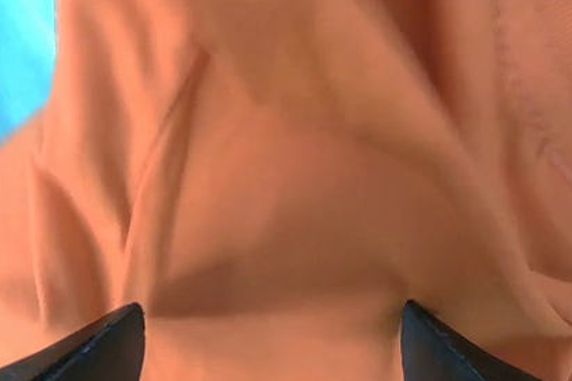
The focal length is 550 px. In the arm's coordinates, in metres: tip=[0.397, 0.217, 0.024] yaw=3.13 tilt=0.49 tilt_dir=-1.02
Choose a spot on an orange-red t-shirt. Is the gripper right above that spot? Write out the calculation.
Orange-red t-shirt: at (310, 125)
Spot straight below the gripper: (270, 318)
Offset right in the image ≈ 0.009 m
Offset up in the image ≈ 0.052 m
Image right, in the arm's axes = (cos(yaw), sin(yaw)) = (cos(3.13), sin(3.13)) = (-1.000, 0.012)
Image up, in the arm's axes = (-sin(yaw), cos(yaw)) = (-0.012, -1.000)
Move = offset right × image right + offset up × image up = 0.009 × (-1.000, 0.012) + 0.052 × (-0.012, -1.000) = (-0.010, -0.052) m
New position = tip + move = (0.397, 0.217) + (-0.010, -0.052) = (0.387, 0.165) m
Distance to move = √((-0.010)² + (-0.052)²) = 0.053 m
Lined up (within 0.02 m)? 0.053 ≥ 0.02, so no
